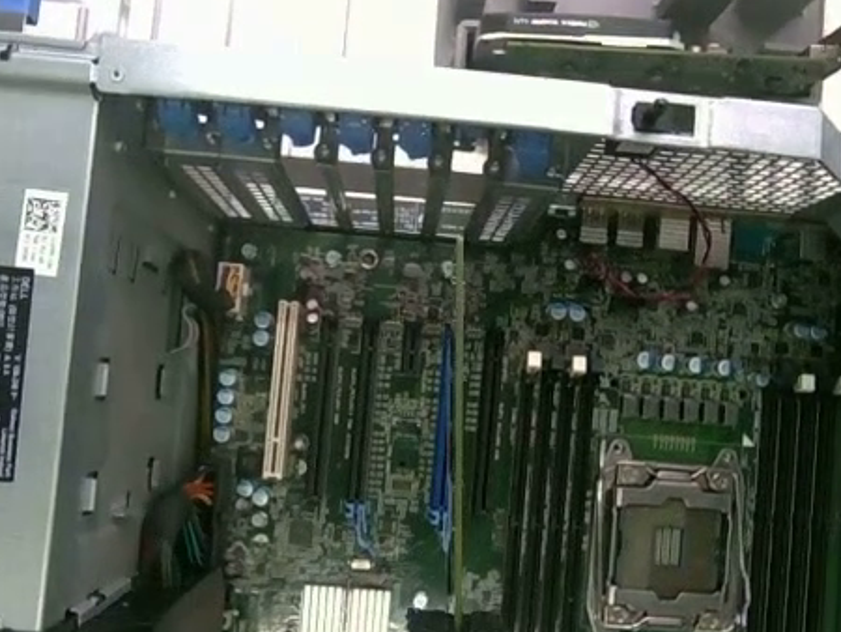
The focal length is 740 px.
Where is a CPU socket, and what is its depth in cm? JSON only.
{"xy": [666, 541], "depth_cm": 36.6}
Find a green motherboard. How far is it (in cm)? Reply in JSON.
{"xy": [606, 344], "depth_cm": 37.3}
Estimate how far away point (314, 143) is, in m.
0.262
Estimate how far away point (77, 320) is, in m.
0.223
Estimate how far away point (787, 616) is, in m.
0.367
